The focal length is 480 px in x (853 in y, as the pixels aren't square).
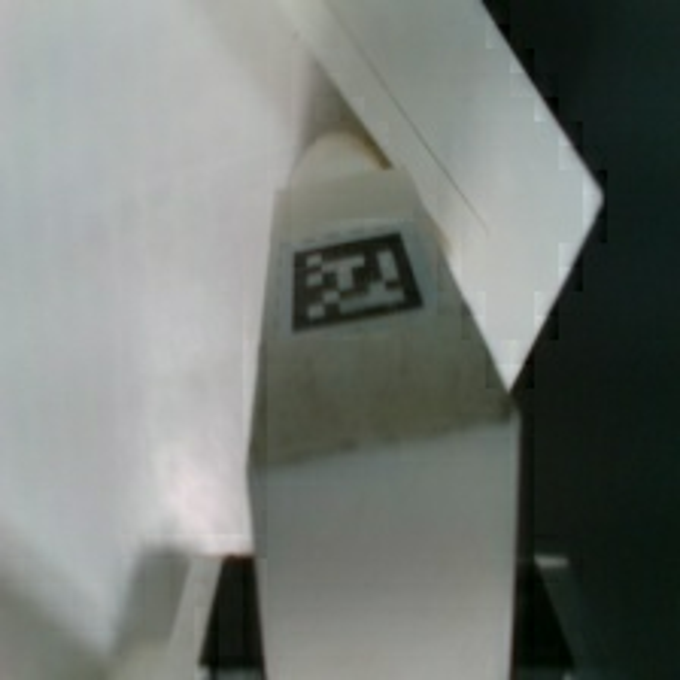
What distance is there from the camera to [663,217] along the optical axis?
146mm

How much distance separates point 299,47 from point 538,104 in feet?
0.200

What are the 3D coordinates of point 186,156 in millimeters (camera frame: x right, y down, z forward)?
(-44, -28, 133)

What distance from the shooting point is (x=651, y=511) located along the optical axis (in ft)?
0.551

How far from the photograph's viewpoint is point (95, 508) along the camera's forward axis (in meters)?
0.154

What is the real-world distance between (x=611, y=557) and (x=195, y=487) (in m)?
0.145

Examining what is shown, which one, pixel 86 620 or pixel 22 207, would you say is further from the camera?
pixel 86 620

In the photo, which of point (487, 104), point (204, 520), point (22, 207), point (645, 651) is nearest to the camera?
point (487, 104)

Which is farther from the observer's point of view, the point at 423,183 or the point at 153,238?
the point at 153,238

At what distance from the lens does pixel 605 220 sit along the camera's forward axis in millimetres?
145

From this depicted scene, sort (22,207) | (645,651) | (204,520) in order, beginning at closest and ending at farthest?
1. (22,207)
2. (204,520)
3. (645,651)

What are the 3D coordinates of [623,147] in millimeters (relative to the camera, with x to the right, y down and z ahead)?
(82, -31, 141)

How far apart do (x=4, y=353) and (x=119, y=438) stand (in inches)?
1.38

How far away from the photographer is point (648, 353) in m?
0.155

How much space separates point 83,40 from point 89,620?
10.5 cm

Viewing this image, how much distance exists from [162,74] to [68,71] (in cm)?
2.4

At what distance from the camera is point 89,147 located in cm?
13.1

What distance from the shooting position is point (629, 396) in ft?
0.519

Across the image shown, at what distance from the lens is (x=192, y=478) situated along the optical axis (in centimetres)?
15.3

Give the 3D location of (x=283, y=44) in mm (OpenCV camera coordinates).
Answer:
(-16, -44, 128)

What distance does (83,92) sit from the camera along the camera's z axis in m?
0.128

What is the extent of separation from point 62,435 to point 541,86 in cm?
15.4
